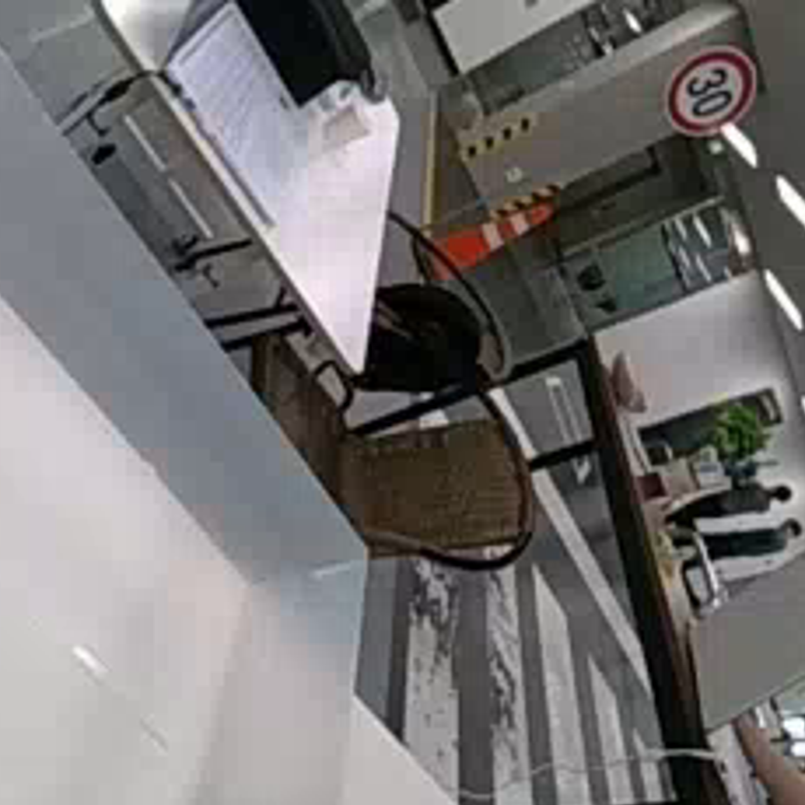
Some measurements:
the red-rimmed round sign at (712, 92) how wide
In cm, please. 44.0 centimetres, roughly.
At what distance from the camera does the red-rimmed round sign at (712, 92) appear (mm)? Roughly 3978 millimetres.
